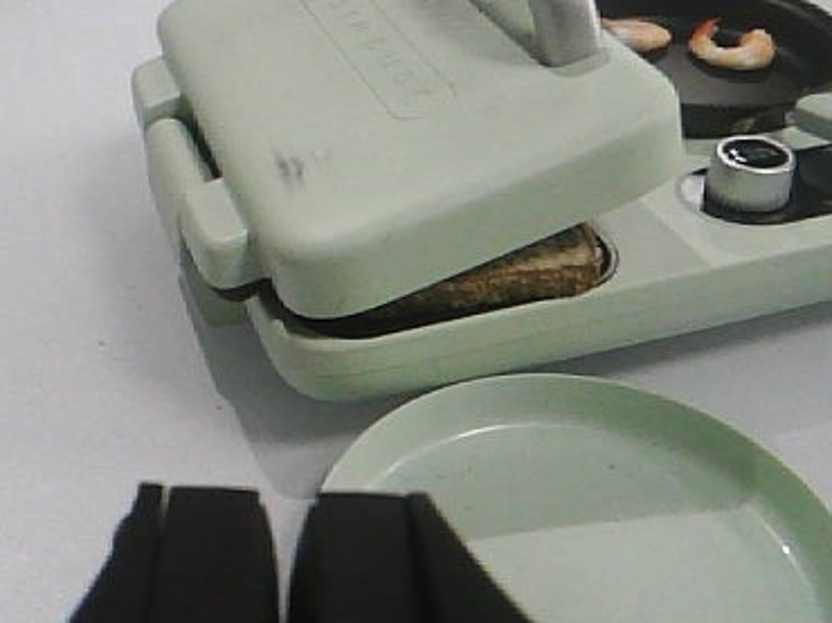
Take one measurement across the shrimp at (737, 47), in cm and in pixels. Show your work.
Physical span ~ 4.5 cm
Endpoints: (690, 36), (775, 57)
Span in the image = sqrt((775 - 690)**2 + (57 - 36)**2) = 88 px
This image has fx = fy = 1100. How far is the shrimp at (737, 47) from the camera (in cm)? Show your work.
Depth = focal length * physical span / span in the image = 1100 * 4.5 / 88 = 56.2 cm
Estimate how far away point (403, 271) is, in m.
0.400
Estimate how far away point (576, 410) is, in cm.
44.4
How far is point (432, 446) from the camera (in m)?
0.434
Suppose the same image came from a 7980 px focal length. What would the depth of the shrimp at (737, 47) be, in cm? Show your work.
Depth = focal length * physical span / span in the image = 7980 * 4.5 / 88 = 408.1 cm
